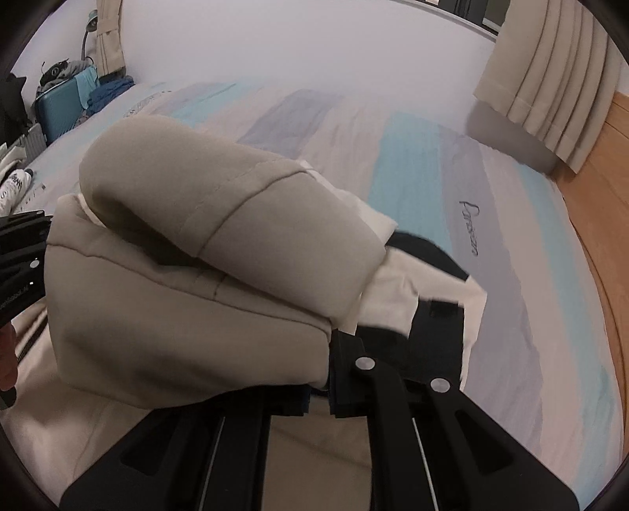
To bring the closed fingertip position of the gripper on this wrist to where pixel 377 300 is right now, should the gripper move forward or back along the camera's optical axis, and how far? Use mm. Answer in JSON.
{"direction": "forward", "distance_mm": 58}

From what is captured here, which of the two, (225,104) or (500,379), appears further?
(225,104)

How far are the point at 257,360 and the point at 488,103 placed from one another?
2.522ft

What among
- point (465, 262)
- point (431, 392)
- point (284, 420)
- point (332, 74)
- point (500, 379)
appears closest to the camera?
point (431, 392)

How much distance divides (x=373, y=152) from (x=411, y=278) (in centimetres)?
32.1

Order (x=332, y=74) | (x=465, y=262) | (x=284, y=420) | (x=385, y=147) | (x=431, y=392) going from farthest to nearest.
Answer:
(x=332, y=74) → (x=385, y=147) → (x=465, y=262) → (x=284, y=420) → (x=431, y=392)

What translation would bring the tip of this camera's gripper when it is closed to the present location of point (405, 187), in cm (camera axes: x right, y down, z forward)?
(14.5, -15.6, 24.6)

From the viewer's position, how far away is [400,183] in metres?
0.38

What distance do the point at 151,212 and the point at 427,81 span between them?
81.8cm

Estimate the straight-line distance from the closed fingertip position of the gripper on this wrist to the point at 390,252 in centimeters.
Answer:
10.5

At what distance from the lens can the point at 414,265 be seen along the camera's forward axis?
0.649 ft

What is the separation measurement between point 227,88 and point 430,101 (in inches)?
26.06

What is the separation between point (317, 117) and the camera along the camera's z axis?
495 mm

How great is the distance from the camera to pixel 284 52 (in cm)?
58.5

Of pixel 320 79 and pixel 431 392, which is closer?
pixel 431 392

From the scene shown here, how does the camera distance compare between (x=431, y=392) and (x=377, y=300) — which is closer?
(x=431, y=392)

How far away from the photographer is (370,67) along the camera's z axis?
0.57 metres

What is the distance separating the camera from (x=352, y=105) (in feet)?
1.86

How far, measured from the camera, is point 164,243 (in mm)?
75

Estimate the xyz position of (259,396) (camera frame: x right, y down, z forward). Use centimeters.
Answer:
(-1.8, 4.2, 6.4)

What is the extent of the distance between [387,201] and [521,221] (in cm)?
32.2

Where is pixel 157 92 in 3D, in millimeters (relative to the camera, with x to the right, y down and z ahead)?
(-619, -640, 605)

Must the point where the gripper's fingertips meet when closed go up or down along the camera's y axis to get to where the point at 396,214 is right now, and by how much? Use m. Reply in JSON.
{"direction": "up", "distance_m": 0.101}

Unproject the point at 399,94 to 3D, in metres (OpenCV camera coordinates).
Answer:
(0.257, -0.520, 0.607)

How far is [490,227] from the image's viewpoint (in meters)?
0.35

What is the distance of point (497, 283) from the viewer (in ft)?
0.91

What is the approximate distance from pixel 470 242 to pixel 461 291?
0.586 feet
